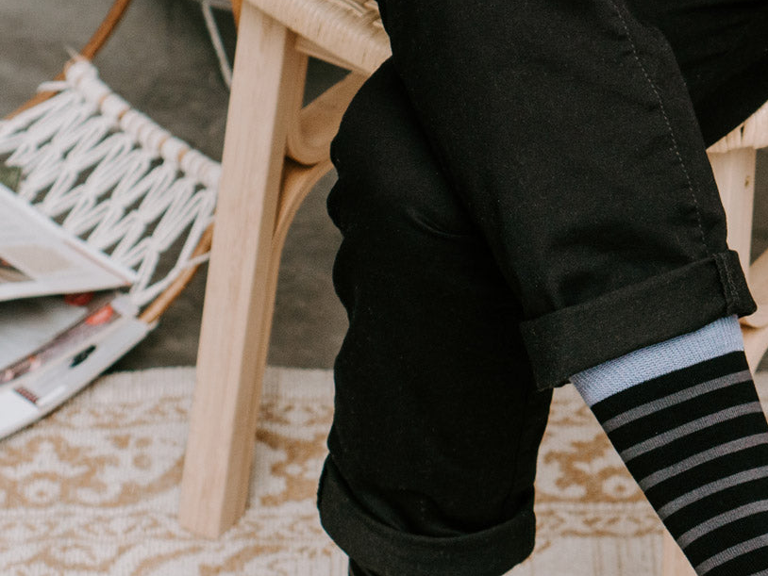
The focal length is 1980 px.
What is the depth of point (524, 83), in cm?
110.8
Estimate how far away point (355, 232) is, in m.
1.214
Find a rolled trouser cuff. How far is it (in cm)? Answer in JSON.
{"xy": [636, 317], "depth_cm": 109.7}
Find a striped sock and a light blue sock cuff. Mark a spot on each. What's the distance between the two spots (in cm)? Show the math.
Striped sock: at (751, 553), depth ~ 112.6 cm
Light blue sock cuff: at (658, 360), depth ~ 111.2 cm
Difference in the image plane ~ 12.1 cm
Depth difference = 112.6 - 111.2 = 1.4 cm
Total distance = sqrt(difference in the image plane**2 + depth difference**2) = sqrt(12.1**2 + 1.4**2) = 12.2 cm
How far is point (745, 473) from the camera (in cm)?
112.3
